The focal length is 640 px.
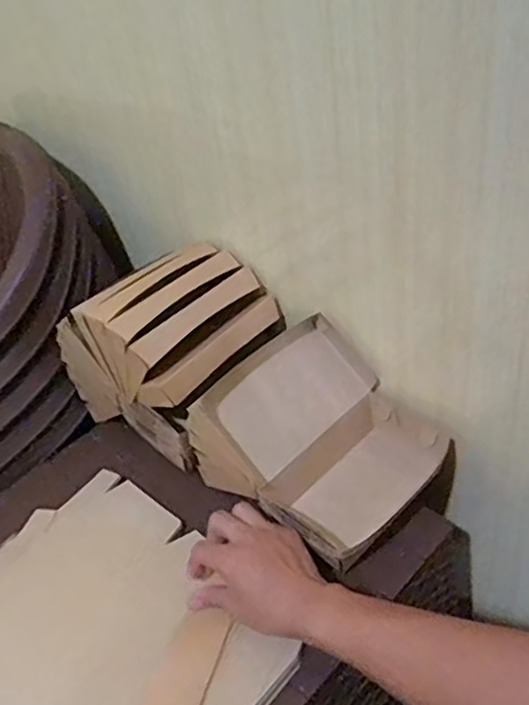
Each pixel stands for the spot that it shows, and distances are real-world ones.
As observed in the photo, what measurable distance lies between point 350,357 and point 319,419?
80 mm

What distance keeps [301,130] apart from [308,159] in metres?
0.028

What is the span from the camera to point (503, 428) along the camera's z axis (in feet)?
2.070

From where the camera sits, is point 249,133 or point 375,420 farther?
point 375,420

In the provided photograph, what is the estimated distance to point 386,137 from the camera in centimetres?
54.6

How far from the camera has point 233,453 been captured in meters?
0.639

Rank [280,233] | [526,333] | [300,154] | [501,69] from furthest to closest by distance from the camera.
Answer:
1. [280,233]
2. [300,154]
3. [526,333]
4. [501,69]

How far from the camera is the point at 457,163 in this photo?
0.509 metres

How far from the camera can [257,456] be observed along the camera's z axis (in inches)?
26.46

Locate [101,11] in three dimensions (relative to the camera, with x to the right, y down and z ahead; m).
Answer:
(-0.181, -0.383, 0.741)

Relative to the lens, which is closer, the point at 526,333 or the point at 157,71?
the point at 526,333

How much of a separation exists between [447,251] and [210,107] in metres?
0.304

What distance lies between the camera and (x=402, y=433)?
2.334 feet

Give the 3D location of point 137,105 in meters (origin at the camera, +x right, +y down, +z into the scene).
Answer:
(-0.149, -0.295, 0.781)

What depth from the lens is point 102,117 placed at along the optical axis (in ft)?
2.797

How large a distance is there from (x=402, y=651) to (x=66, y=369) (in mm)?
554

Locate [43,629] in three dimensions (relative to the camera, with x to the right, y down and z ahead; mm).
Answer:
(-210, 266, 628)

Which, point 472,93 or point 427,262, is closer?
point 472,93

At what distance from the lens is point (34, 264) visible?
79.5cm

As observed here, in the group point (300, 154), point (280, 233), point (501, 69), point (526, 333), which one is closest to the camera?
point (501, 69)

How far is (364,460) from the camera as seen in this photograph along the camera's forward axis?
2.347ft

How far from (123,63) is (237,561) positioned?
0.571m

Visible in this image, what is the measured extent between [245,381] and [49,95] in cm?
52.9
